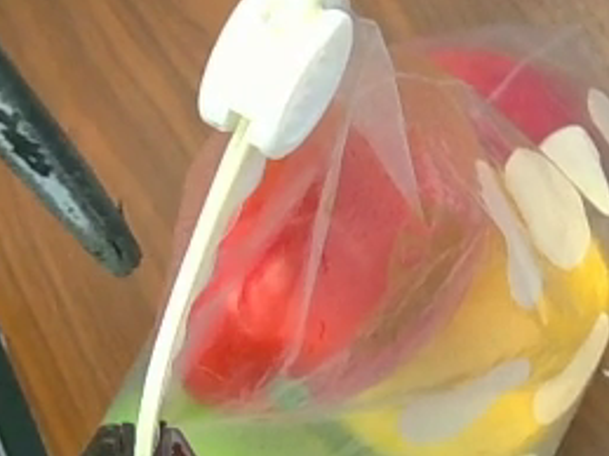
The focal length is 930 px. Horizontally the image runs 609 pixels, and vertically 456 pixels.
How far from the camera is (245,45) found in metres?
0.121

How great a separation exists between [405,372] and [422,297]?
0.051 ft

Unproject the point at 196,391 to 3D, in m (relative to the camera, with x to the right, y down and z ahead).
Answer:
(-0.018, 0.027, 0.148)

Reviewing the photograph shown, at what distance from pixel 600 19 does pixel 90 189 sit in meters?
0.292

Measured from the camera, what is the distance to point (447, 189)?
17.5 cm

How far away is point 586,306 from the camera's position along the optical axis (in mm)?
226

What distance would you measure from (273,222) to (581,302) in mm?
102

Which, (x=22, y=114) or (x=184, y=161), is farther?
(x=184, y=161)

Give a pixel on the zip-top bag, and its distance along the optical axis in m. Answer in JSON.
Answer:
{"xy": [487, 337], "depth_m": 0.194}

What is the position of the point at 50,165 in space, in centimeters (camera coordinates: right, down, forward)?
(-2.8, -0.7, 10.0)

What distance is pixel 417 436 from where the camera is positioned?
19.8cm

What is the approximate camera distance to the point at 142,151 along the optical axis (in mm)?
420

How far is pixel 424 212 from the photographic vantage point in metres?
0.168

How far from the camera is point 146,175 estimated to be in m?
0.418

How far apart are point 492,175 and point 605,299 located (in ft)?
0.194

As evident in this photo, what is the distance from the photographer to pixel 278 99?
0.388 feet
